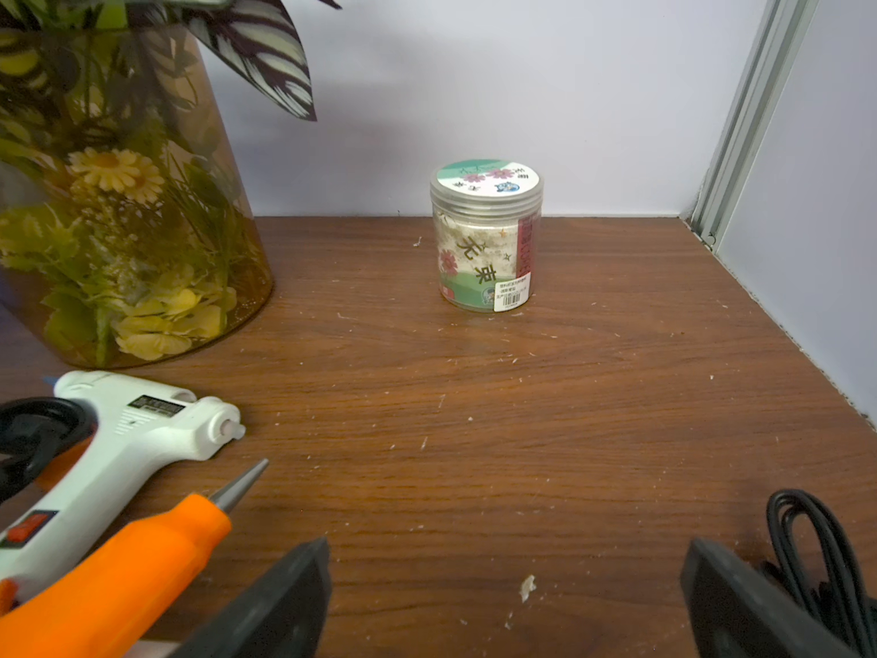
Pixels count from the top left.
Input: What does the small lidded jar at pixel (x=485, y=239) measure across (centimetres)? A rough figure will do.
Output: 7 centimetres
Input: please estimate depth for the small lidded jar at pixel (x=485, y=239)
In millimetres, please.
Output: 278 millimetres
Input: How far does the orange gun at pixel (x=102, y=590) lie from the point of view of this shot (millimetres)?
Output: 119 millimetres
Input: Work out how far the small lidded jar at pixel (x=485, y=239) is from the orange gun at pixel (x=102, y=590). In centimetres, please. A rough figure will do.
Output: 24 centimetres
